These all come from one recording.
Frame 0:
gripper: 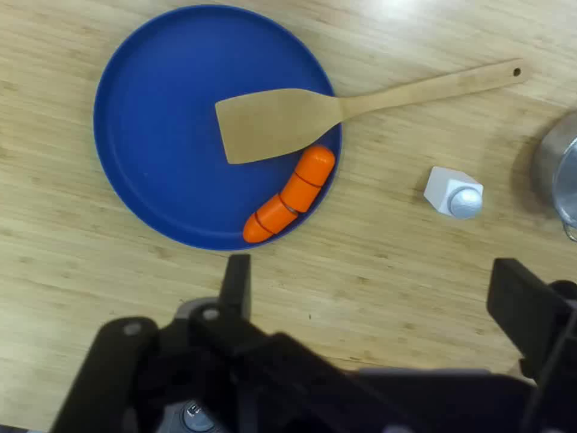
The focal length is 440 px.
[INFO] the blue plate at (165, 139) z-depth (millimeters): 459
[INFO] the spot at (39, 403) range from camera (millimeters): 614
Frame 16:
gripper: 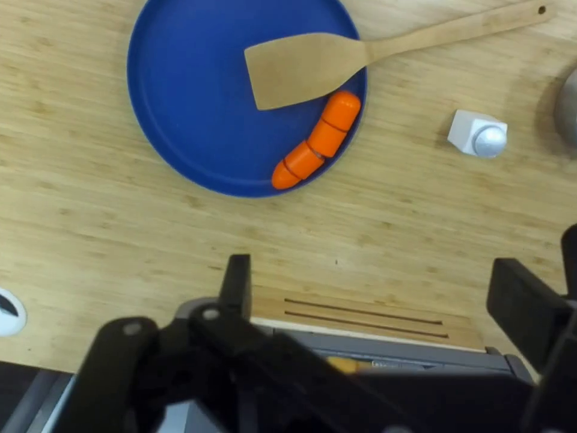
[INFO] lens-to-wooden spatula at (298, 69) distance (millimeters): 428
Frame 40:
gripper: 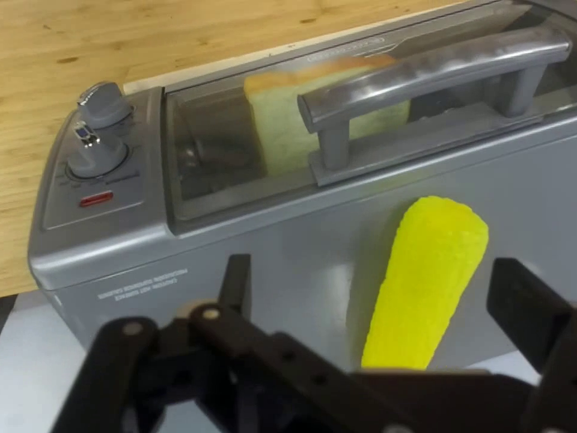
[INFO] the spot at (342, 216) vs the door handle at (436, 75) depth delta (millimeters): 44
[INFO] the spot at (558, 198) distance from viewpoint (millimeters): 269
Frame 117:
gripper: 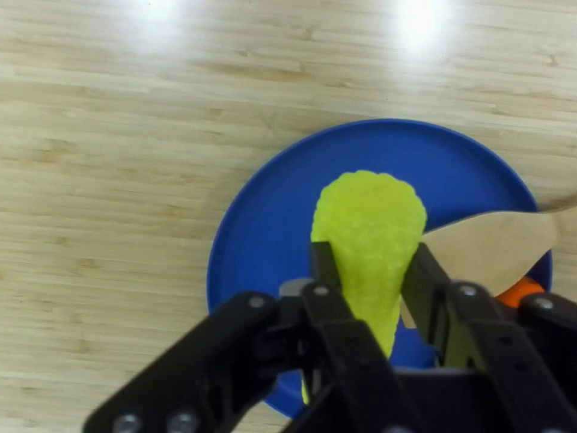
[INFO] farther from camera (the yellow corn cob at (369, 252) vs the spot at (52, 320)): spot at (52, 320)
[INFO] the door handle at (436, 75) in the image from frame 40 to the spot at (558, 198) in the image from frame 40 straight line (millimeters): 130
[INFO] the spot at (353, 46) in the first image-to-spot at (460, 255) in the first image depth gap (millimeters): 97
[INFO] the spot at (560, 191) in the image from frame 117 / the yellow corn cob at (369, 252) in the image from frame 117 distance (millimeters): 232
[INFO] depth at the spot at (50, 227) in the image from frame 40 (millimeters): 245
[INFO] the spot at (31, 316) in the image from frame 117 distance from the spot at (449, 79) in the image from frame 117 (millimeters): 355
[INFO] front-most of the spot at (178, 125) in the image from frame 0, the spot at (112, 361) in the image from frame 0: spot at (112, 361) in the image from frame 0
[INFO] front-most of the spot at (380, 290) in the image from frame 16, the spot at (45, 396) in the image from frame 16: spot at (380, 290) in the image from frame 16
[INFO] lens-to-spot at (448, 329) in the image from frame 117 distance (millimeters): 126
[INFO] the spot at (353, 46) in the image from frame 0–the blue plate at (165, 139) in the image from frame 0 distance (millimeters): 210
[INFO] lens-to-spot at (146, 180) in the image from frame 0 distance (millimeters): 478
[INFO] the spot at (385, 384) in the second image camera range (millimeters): 90
